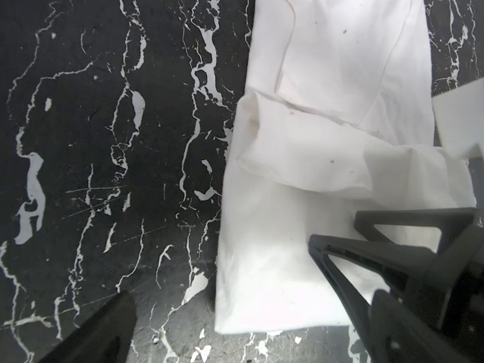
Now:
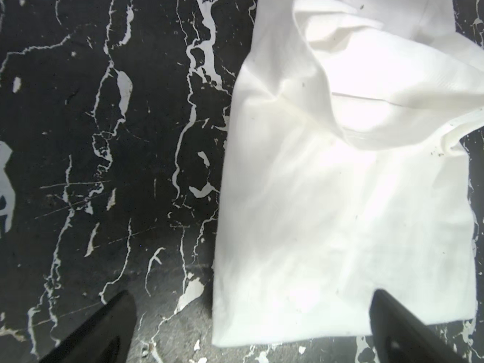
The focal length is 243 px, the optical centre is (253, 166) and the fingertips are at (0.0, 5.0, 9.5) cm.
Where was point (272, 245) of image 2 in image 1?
[269, 243]
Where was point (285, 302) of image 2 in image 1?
[281, 295]
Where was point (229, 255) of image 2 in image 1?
[230, 252]
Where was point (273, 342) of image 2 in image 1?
[271, 332]
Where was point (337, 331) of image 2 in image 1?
[329, 321]
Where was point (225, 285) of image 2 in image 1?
[227, 278]
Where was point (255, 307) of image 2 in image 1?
[254, 298]
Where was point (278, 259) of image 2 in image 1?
[275, 256]
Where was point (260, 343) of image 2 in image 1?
[259, 331]
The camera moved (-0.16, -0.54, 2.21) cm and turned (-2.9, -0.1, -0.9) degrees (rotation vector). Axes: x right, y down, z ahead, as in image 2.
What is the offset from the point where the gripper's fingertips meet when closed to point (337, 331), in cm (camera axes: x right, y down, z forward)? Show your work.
Same point in image 1: (329, 321)
Lens distortion: small
With the camera's turn undone = (329, 321) rotated by (2.9, 0.1, 0.9) degrees = (325, 305)
Parallax in y = 305 − 331 = -26 px
Pixels from centre = 305 − 166 = 139 px
Depth = (focal length × move down − pixels from centre × move ahead) / parallax = (243 × (-0.54) − 139 × 2.21) / (-26) = (-131.22 − 307.19) / (-26) = -438.41 / (-26) = 16.9 cm
Right of the camera ≈ 5.8 cm
Down from the camera ≈ 10.8 cm
From the fingertips = (right, down, depth) − fingertips = (5.8, 10.8, 16.9) − (0.0, 5.0, 9.5) = (5.8, 5.8, 7.4) cm
Is that point where the fingertips would close? no
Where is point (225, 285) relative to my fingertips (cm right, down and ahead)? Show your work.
Same point in image 1: (227, 278)
Lens distortion: small
With the camera's turn undone = (227, 278) rotated by (2.9, 0.1, 0.9) degrees = (226, 263)
Parallax in y = 263 − 285 = -22 px
Pixels from centre = 263 − 166 = 97 px
Depth = (focal length × move down − pixels from centre × move ahead) / parallax = (243 × (-0.54) − 97 × 2.21) / (-22) = (-131.22 − 214.37) / (-22) = -345.59 / (-22) = 15.7 cm
Right of the camera ≈ -1.8 cm
Down from the camera ≈ 7.2 cm
From the fingertips = (right, down, depth) − fingertips = (-1.8, 7.2, 15.7) − (0.0, 5.0, 9.5) = (-1.8, 2.2, 6.2) cm
Is that point where the fingertips would close? no
